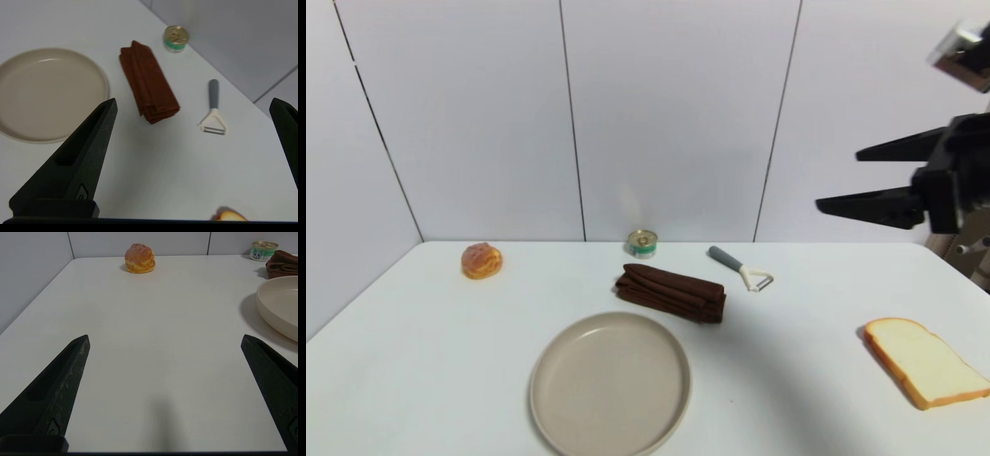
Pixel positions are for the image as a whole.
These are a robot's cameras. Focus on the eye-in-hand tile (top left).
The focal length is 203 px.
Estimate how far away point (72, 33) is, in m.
0.500
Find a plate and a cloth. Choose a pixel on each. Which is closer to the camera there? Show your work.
Plate: at (44, 92), depth ≈ 40.3 cm
Cloth: at (147, 81), depth ≈ 44.5 cm
Compare the depths: 40.3 < 44.5
Closer to the camera: plate
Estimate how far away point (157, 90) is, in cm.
44.2
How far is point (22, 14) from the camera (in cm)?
48.6
